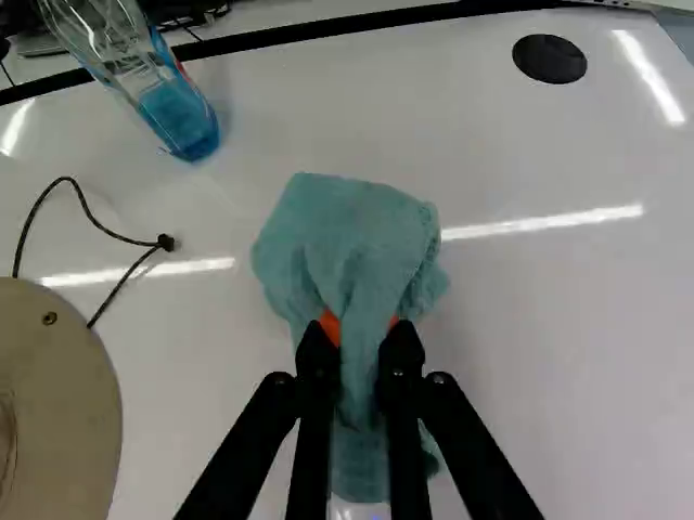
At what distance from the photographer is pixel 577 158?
26.6 centimetres

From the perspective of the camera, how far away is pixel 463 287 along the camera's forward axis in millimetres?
231

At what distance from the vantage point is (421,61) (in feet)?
1.050

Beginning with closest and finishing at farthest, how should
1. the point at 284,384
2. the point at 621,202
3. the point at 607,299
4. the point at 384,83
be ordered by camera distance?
1. the point at 284,384
2. the point at 607,299
3. the point at 621,202
4. the point at 384,83

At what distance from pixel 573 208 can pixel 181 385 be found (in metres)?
0.392

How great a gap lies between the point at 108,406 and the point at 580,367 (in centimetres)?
38.7

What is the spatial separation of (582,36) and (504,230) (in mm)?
317

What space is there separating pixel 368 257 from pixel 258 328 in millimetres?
147

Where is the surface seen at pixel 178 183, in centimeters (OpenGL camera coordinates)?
(-19.3, 9.4, -28.0)

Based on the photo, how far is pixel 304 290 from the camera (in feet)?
0.493

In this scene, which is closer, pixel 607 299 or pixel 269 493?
pixel 269 493

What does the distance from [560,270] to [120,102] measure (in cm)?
41.2

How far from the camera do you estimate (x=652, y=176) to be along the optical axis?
0.256 metres

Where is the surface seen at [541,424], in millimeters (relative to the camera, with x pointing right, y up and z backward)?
(141, -118, -194)

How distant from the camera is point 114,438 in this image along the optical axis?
201mm

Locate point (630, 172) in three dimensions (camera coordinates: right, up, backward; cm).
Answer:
(28.2, 10.0, -25.8)

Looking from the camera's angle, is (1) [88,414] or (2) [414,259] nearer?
(2) [414,259]

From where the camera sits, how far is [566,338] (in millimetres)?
213

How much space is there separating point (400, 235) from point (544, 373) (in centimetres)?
17.8

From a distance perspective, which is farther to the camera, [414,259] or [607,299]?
[607,299]

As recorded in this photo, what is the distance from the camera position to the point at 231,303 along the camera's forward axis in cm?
23.6

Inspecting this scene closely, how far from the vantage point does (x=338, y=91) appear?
31.1 centimetres

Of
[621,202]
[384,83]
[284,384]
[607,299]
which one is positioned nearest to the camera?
[284,384]
